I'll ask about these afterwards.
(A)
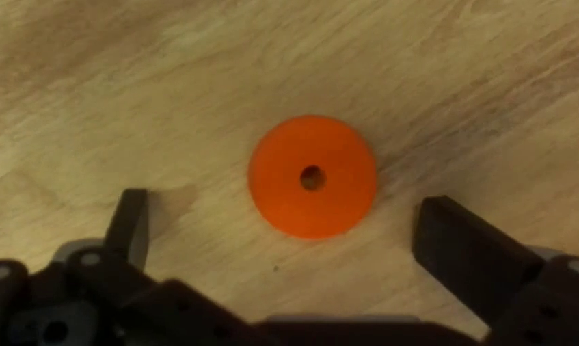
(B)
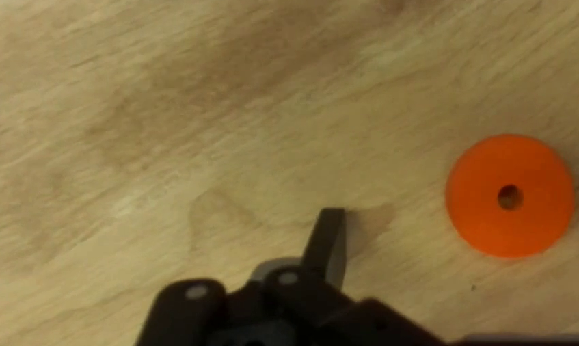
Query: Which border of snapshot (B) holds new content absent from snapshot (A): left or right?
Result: left
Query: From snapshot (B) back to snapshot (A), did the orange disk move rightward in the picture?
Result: no
